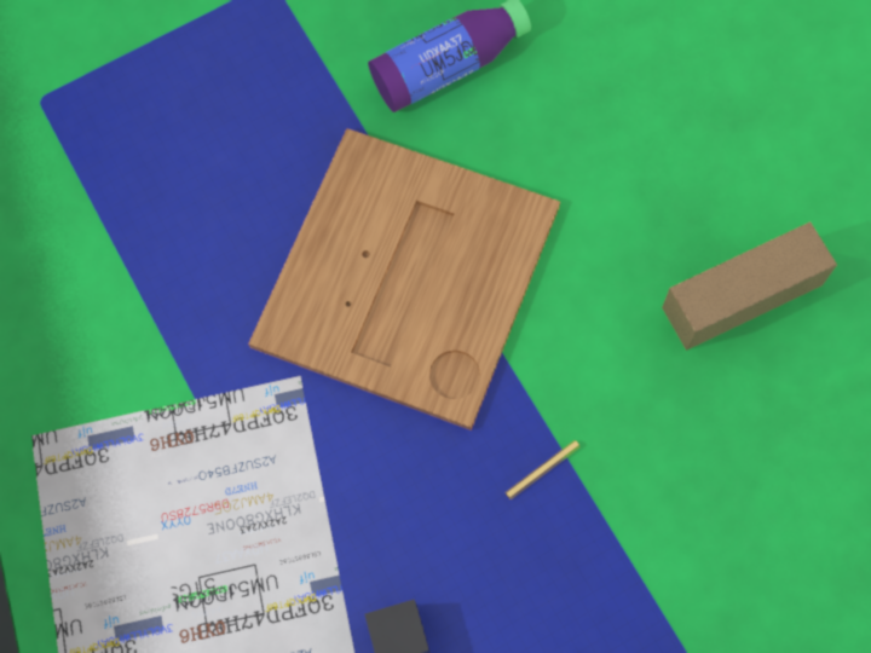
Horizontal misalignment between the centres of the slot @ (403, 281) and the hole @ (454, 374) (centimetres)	8.5 cm
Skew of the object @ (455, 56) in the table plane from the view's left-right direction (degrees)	29 deg
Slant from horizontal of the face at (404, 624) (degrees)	0 deg
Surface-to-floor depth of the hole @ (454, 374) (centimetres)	0.6 cm
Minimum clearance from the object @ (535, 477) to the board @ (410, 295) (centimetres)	5.3 cm
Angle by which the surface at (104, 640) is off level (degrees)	0 deg
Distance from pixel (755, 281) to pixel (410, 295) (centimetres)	26.2 cm
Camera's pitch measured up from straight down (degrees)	18 deg
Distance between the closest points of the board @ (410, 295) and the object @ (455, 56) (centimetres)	2.6 cm
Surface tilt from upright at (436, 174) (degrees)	90 deg
